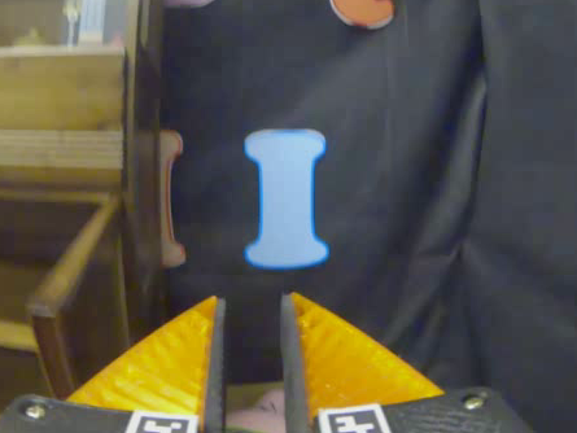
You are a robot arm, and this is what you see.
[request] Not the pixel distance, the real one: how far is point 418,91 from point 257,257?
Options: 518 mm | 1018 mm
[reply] 518 mm
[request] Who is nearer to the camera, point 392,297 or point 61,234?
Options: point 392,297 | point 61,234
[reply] point 61,234
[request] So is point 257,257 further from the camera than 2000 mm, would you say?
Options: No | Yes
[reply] No
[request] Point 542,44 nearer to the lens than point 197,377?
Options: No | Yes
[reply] No
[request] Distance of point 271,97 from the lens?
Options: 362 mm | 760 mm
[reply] 760 mm
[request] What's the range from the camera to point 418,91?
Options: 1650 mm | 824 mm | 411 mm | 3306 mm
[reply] 824 mm
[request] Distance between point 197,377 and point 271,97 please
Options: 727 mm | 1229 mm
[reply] 727 mm
